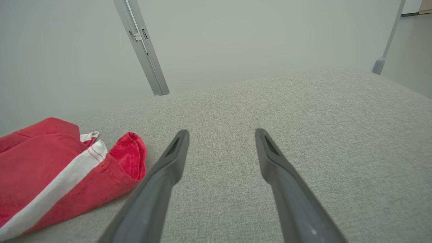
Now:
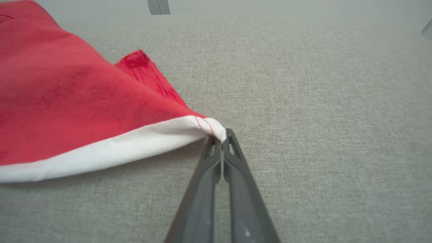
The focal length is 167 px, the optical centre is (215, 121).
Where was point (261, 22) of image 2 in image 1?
[236, 94]
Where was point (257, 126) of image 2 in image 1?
[237, 186]
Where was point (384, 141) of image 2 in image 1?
[333, 181]
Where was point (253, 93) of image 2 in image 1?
[232, 159]
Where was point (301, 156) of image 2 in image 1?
[271, 205]
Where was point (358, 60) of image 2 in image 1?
[311, 114]
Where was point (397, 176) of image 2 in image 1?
[346, 209]
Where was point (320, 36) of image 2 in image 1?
[281, 98]
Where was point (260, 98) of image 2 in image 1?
[237, 162]
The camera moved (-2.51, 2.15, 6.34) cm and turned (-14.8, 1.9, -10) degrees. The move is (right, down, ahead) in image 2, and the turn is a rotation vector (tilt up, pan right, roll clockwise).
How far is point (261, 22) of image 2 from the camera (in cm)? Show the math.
Same point in image 1: (236, 94)
Lens distortion: small
With the camera's turn undone = (236, 94) rotated by (14.8, -1.9, 10) degrees = (240, 51)
Disparity in y = 51 - 22 = 29 px
Pixels from centre = 51 - 121 = -70 px
Depth = (focal length * move down - pixels from centre * move ahead) / disparity = (167 * 2.15 - (-70) * 6.34) / 29 = (359.05 - (-443.8)) / 29 = 802.85 / 29 = 27.7 cm
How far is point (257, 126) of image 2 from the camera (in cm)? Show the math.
Same point in image 1: (237, 186)
Lens distortion: small
With the camera's turn undone = (237, 186) rotated by (14.8, -1.9, 10) degrees = (223, 142)
Disparity in x = 223 - 257 = -34 px
Pixels from centre = 223 - 215 = 8 px
Depth = (focal length * move right - pixels from centre * move ahead) / disparity = (167 * (-2.51) - 8 * 6.34) / (-34) = (-419.17 - 50.72) / (-34) = -469.89 / (-34) = 13.8 cm
